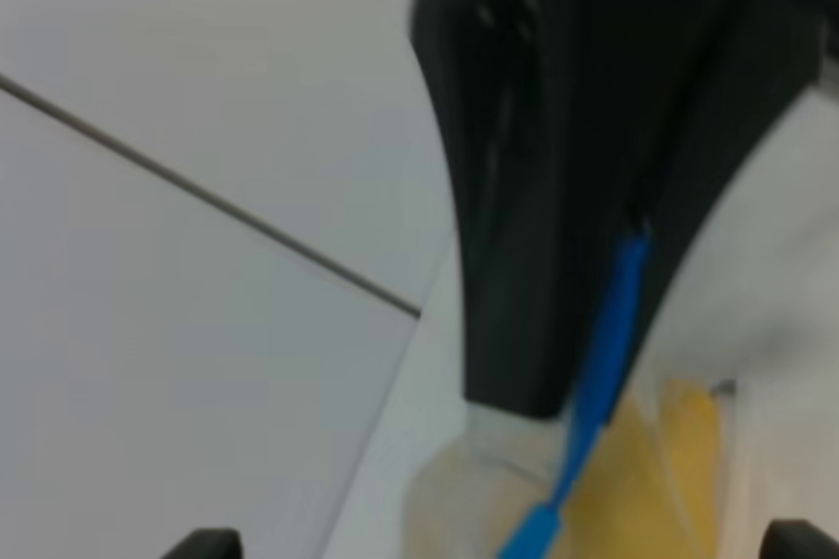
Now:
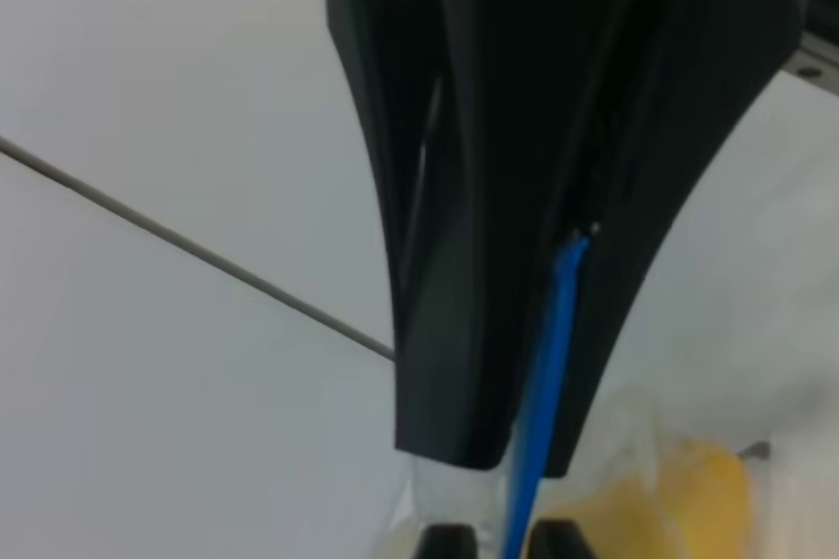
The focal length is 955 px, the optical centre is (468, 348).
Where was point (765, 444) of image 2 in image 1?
[732, 384]
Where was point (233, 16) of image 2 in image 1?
out of view
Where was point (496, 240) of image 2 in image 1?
moved
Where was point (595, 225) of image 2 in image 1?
moved
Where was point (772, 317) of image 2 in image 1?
[742, 266]
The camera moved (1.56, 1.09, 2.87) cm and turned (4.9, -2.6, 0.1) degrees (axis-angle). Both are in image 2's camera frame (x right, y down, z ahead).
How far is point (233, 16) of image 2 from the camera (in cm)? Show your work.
Match in image 1: out of view, so can't triangulate
Depth ≈ 56.3 cm
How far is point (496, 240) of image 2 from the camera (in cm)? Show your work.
Match in image 1: it moved, so can't triangulate
Depth ≈ 11.8 cm
